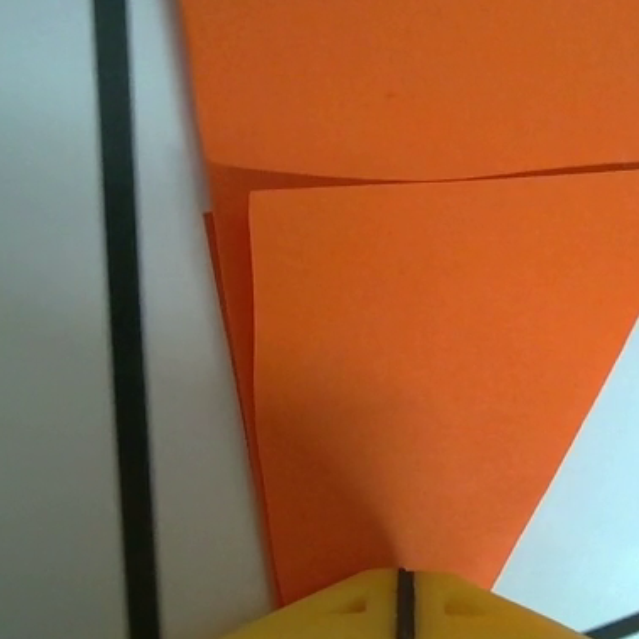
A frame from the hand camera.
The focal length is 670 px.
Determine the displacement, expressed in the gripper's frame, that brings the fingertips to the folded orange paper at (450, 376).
Right 6 mm / up 28 mm / forward 17 mm.

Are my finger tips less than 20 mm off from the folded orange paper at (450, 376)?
Nope.

